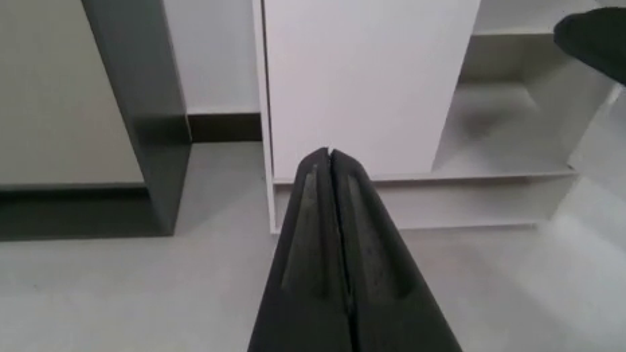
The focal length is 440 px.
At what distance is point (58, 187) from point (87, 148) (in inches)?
3.76

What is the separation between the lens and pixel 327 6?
0.47 metres

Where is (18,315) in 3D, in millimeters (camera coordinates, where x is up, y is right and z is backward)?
(-204, -432, -616)

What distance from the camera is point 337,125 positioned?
57.9cm

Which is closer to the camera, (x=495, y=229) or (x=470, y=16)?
(x=470, y=16)

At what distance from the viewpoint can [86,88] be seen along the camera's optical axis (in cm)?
51.5

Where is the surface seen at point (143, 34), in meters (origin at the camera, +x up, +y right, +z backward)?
(0.198, -0.238, -0.606)

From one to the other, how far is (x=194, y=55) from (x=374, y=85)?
382 mm

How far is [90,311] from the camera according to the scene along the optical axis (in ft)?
2.05

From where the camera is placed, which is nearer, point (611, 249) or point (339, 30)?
point (339, 30)

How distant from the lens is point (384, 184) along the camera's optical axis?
2.539 feet

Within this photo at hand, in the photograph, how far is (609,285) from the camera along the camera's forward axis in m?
0.69

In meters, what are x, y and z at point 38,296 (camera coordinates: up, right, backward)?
(-0.182, -0.415, -0.638)

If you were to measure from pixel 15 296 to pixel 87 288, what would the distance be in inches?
4.23

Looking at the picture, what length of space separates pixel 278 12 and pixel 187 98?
0.41 meters

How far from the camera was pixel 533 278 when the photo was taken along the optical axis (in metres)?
0.69

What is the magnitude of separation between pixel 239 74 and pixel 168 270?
37.0 centimetres

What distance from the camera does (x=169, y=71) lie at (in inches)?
29.30

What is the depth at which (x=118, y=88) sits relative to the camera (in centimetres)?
52.0

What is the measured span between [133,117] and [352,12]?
30.4 cm

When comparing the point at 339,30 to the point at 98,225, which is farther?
the point at 98,225
